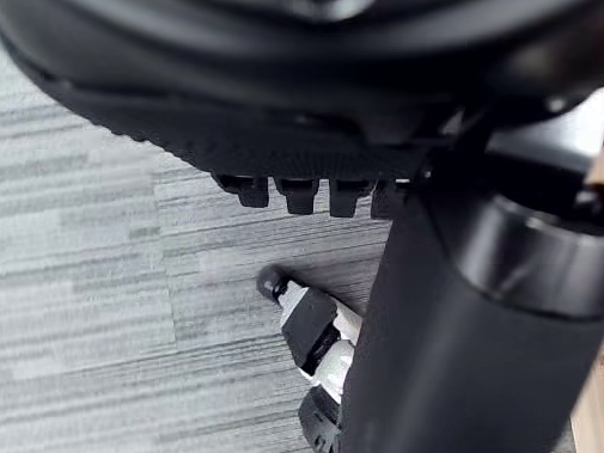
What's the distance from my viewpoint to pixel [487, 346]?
0.043m, roughly.
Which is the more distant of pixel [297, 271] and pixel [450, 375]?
Pixel [297, 271], by depth.
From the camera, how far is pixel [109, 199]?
About 0.598m from the camera.
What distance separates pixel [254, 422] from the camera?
About 0.538m.
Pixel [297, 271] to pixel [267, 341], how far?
It's about 0.120m.
